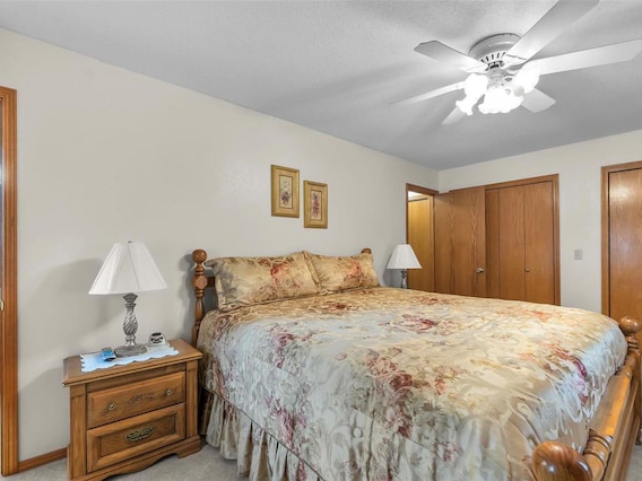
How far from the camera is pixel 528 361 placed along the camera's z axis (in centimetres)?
113

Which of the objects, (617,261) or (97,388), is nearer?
(97,388)

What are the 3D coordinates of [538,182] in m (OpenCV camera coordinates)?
(2.71, -0.73, 3.94)

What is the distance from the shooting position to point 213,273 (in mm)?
2561

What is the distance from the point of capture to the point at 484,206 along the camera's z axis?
4.38m

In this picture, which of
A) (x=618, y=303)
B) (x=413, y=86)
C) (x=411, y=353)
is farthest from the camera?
(x=618, y=303)

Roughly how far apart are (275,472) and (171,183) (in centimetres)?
196

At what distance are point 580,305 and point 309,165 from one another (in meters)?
3.47

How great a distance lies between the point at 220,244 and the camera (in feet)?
8.72

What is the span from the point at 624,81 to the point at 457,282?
2981mm

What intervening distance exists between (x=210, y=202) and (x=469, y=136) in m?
2.75

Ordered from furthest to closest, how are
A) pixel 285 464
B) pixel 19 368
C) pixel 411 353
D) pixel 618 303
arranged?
pixel 618 303
pixel 19 368
pixel 285 464
pixel 411 353

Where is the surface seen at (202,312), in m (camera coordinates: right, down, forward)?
(-0.88, 0.53, 2.44)

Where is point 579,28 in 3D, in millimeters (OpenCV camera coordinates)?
(1393, -1143, 1701)

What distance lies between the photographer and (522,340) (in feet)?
4.51

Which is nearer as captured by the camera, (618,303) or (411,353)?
(411,353)

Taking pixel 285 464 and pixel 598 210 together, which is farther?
pixel 598 210

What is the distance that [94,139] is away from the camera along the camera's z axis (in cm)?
212

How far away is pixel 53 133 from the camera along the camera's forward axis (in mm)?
1989

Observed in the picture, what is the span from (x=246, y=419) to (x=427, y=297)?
5.43ft

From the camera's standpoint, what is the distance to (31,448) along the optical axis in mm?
1874

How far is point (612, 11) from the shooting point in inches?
62.3

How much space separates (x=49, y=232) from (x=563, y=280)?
486cm
